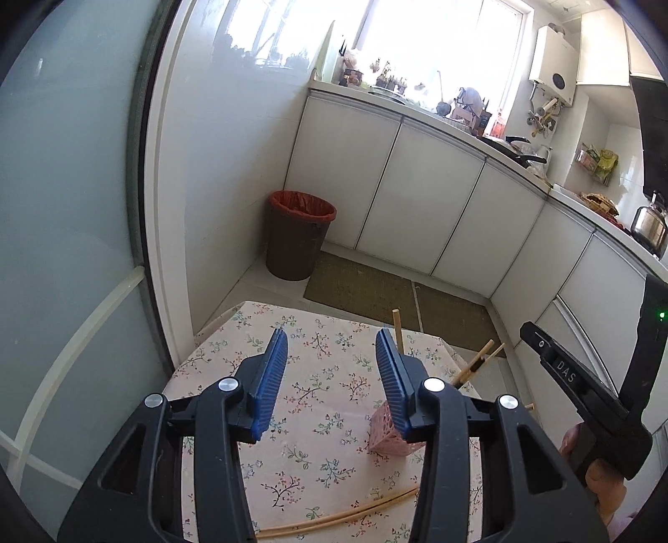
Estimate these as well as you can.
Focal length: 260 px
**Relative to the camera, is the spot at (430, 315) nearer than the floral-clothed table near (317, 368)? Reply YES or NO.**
NO

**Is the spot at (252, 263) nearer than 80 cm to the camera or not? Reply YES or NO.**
NO

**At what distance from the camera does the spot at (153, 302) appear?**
about 26.5 cm

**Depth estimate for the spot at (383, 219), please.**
about 111.6 cm

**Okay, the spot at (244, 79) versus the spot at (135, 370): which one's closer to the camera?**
the spot at (135, 370)

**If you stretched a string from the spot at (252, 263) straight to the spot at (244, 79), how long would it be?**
about 73.3 cm

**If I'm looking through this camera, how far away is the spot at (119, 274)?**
about 20.5 cm

